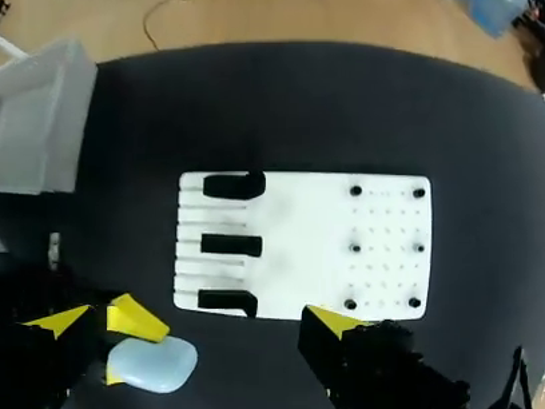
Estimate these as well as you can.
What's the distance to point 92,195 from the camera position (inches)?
approximately 12.9 in
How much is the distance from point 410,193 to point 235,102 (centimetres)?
approximately 23.4 cm
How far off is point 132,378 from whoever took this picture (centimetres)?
approximately 12.6 cm
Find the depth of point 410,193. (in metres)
approximately 0.299 m
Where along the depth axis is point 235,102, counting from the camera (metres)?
approximately 0.330 m
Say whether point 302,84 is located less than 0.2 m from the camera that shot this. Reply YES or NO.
NO
